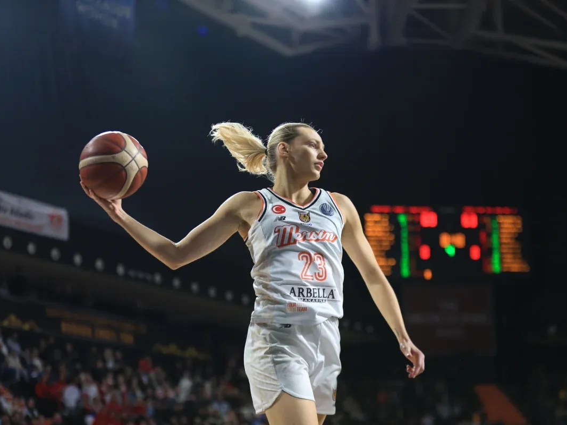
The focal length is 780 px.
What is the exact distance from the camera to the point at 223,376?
60.7 ft

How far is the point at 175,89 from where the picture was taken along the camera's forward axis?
17.3m

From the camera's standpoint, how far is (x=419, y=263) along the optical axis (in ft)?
50.3

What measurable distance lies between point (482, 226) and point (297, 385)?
1279 centimetres

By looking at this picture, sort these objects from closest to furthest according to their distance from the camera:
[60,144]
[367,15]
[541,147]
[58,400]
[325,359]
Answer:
[325,359] < [58,400] < [60,144] < [367,15] < [541,147]

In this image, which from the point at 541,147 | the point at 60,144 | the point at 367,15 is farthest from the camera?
the point at 541,147

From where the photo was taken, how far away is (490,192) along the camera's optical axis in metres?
19.6

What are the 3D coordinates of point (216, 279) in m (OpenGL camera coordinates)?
(-1.54, -1.53, -17.89)

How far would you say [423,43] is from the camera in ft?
60.2

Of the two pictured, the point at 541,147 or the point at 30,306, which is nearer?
the point at 30,306

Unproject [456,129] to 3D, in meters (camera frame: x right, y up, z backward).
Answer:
(4.36, 2.10, -19.83)

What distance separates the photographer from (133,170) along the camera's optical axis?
3.87 m

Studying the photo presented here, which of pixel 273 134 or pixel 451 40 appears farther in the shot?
pixel 451 40

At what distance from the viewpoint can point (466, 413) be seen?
1830 cm

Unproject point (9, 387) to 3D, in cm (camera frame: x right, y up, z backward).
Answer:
(-389, -248, -1104)

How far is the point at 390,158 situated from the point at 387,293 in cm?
1658

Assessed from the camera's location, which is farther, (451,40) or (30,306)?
(451,40)

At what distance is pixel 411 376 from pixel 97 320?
503 inches

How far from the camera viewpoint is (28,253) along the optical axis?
39.8ft

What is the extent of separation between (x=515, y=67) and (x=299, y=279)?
17.5m

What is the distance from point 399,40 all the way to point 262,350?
48.6 feet

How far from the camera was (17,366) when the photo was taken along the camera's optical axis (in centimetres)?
1156

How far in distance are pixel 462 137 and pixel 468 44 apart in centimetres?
279
